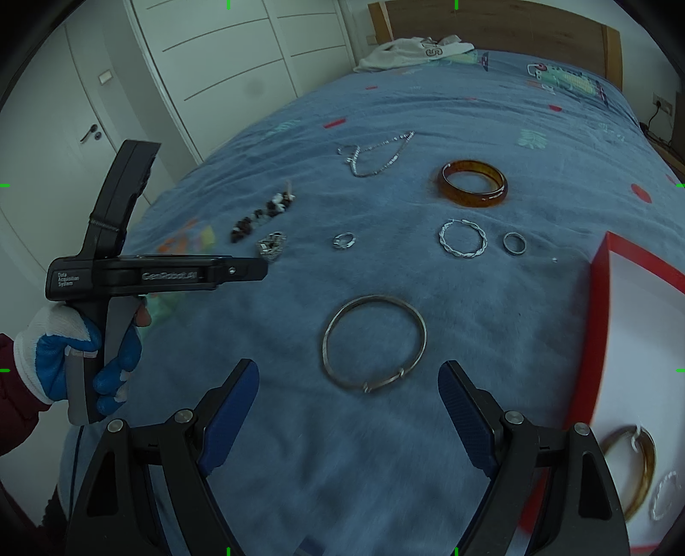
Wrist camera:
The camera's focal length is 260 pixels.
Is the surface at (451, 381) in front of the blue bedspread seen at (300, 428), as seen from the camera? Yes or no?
Yes

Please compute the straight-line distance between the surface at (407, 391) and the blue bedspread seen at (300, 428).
2.8 in

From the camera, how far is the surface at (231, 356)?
7.7 in

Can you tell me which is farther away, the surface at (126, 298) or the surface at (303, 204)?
The surface at (303, 204)

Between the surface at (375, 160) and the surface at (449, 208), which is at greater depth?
The surface at (375, 160)

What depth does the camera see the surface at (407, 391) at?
5.6 in

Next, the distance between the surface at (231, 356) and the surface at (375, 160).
10.7 in

